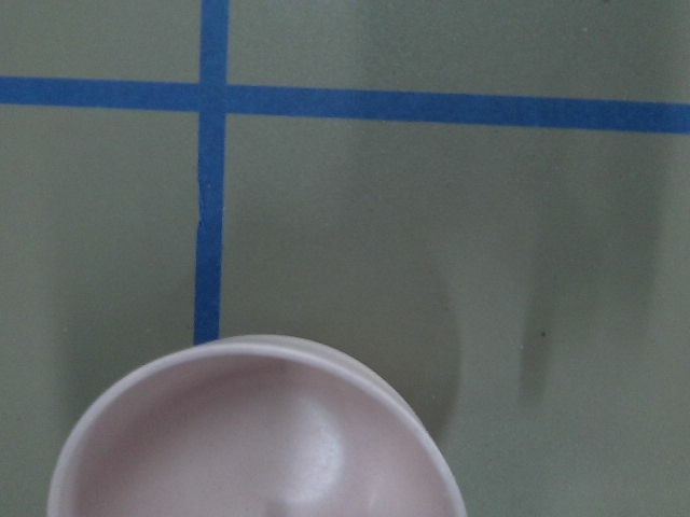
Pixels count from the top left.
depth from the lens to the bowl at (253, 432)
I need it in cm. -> The depth is 19.5cm.
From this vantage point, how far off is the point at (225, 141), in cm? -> The point at (225, 141) sits about 18.5cm away.
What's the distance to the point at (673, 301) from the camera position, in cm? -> About 18.1cm.
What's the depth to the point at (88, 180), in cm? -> Estimated at 19.1cm.
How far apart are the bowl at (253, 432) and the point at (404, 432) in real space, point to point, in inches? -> I'd say 3.0in.
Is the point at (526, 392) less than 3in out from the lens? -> no
